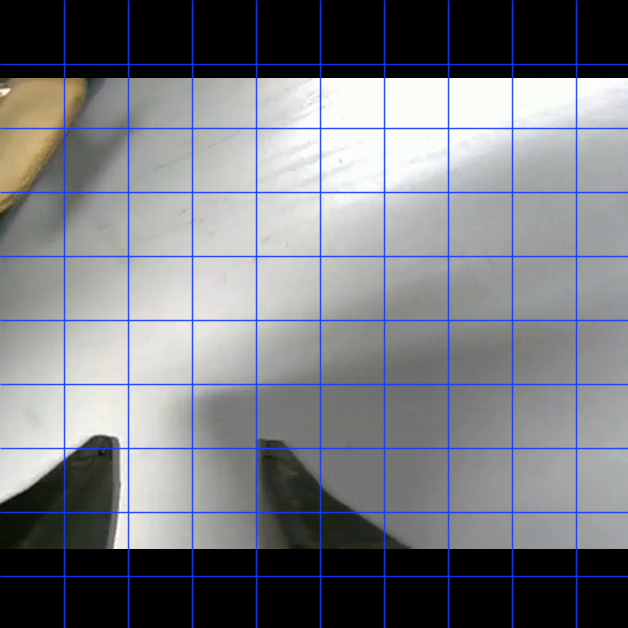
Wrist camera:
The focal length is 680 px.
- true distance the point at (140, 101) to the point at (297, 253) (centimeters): 5.3
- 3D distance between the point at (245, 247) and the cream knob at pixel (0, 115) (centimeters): 6.6
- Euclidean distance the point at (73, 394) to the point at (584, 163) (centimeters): 14.2
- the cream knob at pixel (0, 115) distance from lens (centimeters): 12.0
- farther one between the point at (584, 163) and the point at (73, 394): point at (73, 394)
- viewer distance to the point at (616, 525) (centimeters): 16.3
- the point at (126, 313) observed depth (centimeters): 18.0
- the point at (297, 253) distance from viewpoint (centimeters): 16.5
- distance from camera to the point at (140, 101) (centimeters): 16.4
